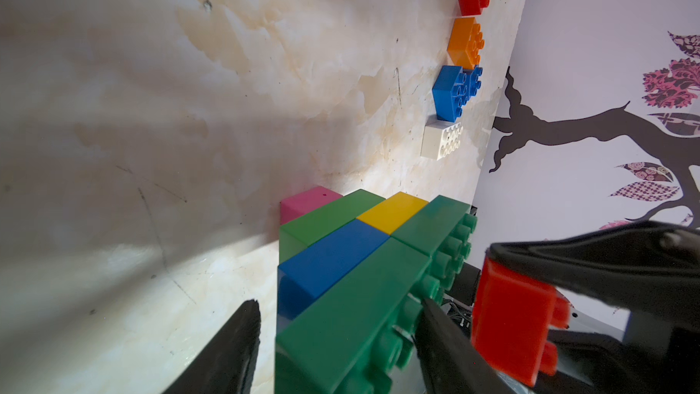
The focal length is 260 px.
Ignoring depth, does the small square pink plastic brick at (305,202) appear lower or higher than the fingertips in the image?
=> higher
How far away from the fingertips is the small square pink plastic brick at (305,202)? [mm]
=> around 57 millimeters
